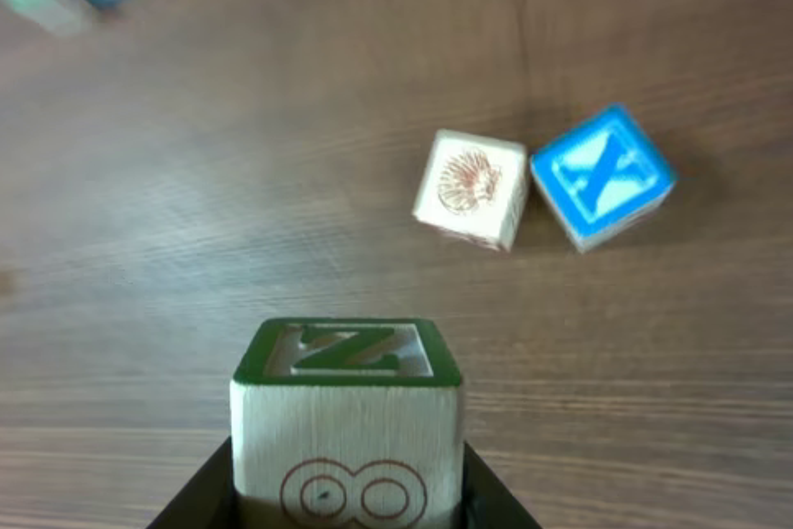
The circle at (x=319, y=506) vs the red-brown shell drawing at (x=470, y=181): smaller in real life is the circle.
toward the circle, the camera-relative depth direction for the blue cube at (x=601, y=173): closer
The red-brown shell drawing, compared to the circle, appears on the right side in the image.
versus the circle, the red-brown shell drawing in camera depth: farther
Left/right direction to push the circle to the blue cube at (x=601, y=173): right.
